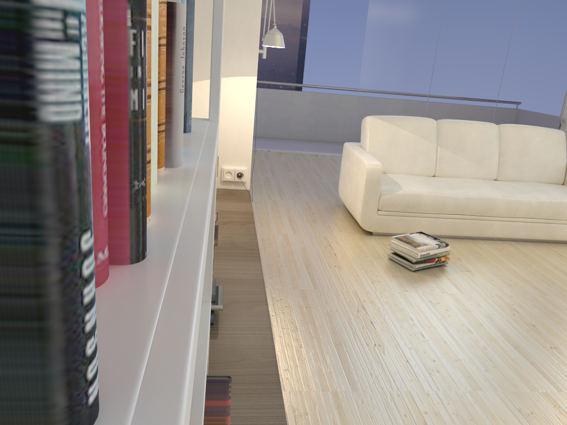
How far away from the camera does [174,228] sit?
44 centimetres

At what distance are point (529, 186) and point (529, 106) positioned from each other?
330 cm

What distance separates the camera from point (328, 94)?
7634mm

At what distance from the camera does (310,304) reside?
8.67 ft

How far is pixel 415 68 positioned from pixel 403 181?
3.22 metres

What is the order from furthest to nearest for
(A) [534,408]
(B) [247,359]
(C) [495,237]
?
1. (C) [495,237]
2. (A) [534,408]
3. (B) [247,359]

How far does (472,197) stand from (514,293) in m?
0.99

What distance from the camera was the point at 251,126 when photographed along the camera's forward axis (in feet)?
13.1

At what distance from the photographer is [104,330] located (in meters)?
0.27

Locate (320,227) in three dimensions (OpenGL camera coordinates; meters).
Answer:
(0.29, -0.12, -3.86)

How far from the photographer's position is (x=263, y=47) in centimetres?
396

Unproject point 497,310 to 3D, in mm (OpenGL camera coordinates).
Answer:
(1201, -551, -2755)

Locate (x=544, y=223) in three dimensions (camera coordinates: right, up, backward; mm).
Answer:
(2072, -86, -3906)

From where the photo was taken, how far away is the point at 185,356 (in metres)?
0.26

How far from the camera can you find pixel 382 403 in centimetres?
191

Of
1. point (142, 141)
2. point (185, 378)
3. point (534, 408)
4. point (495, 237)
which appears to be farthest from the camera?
point (495, 237)

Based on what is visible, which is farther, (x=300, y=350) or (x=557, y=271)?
(x=557, y=271)

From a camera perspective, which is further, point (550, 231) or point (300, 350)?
point (550, 231)

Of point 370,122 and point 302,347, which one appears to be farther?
point 370,122

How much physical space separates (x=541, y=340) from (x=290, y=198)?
2.57m

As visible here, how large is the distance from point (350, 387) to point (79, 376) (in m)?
1.95

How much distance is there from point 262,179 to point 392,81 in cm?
257

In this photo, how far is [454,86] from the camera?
6696mm
